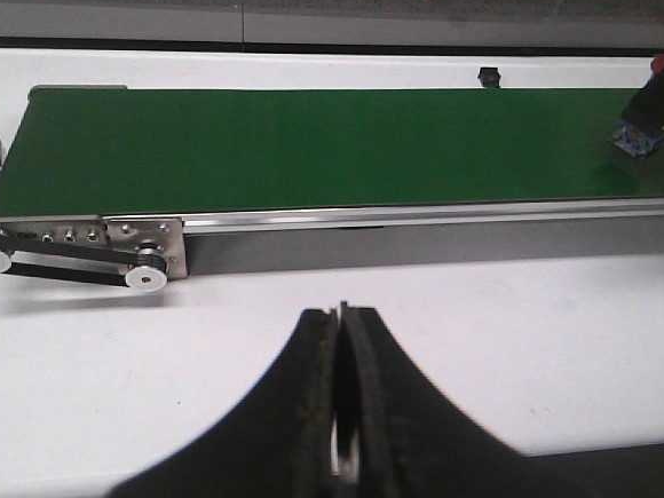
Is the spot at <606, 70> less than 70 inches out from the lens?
Yes.
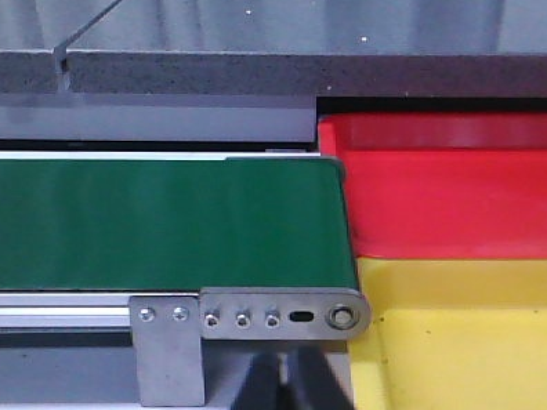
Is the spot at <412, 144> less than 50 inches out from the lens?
Yes.
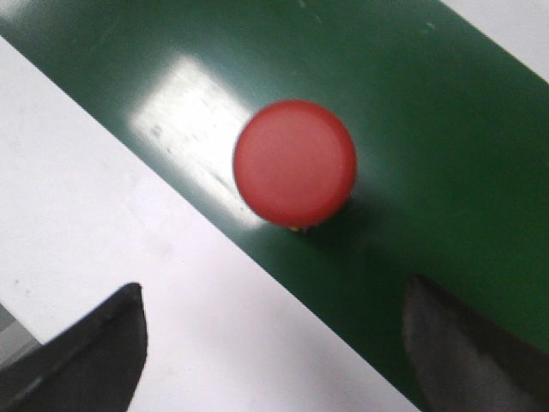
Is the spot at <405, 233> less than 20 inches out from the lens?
Yes.
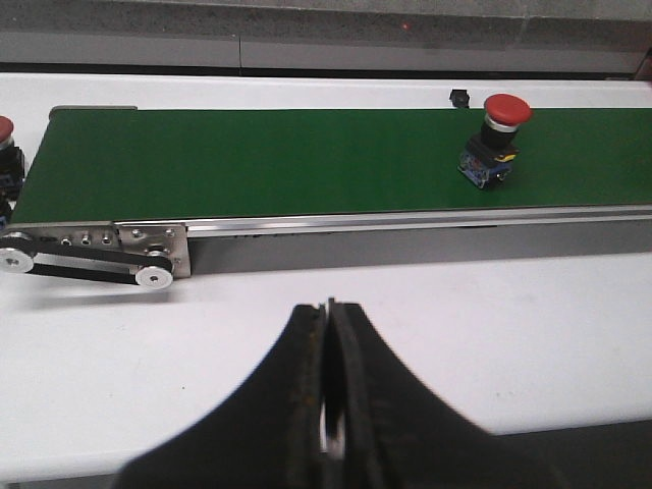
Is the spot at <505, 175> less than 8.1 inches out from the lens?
No.
